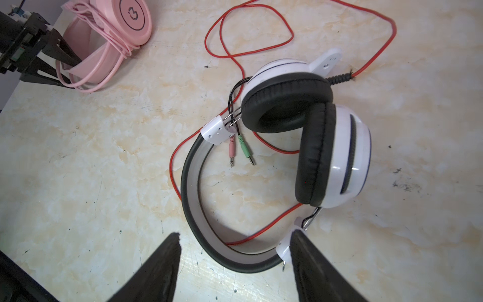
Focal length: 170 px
1. Using screen coordinates where y increases downward, is the dy needed to move a cursor from the green plug near (244, 146) to the pale pink headphones near (117, 26) negative or positive?
A. negative
B. positive
A
2. If I'm facing the camera, should I look to my left or right of the pale pink headphones near (117, 26) to find the white-and-black headphones near (313, 117)?
A. right
B. left
B
3. To tow the pale pink headphones near (117, 26) farther from the white-and-black headphones near (313, 117), which way should the robot drag it, left or right?
A. right
B. left
B
4. If someone wrongly assumed the green plug near (244, 146) and the white-and-black headphones near (313, 117) were equally far from the camera, would they overestimate or underestimate how big the green plug near (244, 146) is compared with the white-and-black headphones near (313, 117)?
A. overestimate
B. underestimate
B
5. Does the green plug near (244, 146) miss out on being the less distant of it and the white-and-black headphones near (313, 117) from the lens?
A. yes
B. no
A
